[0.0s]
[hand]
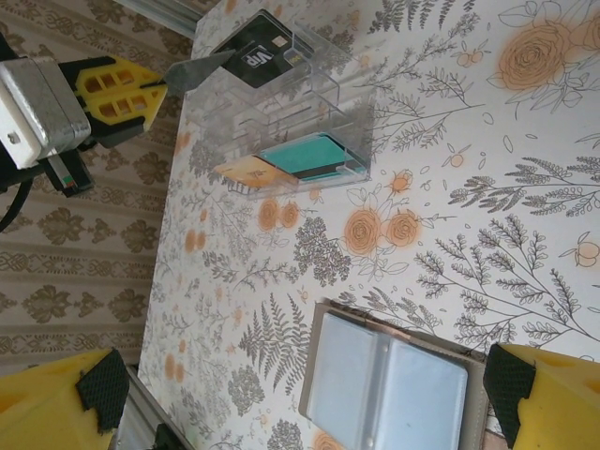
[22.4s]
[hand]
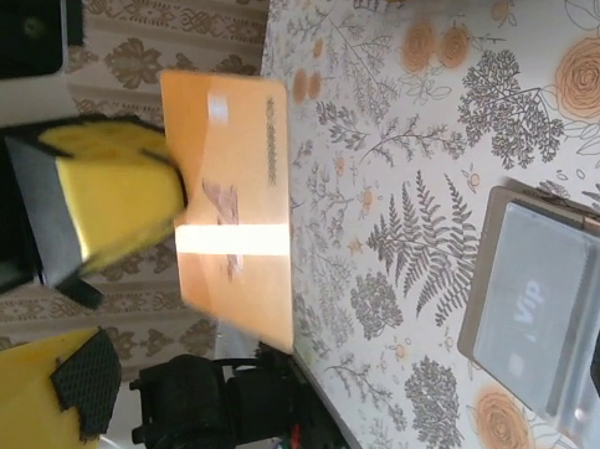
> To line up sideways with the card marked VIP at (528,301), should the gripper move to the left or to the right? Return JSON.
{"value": "right"}
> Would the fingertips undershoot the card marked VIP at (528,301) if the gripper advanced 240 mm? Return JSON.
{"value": false}
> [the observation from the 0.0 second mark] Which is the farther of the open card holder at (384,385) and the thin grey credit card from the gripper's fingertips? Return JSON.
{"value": "thin grey credit card"}
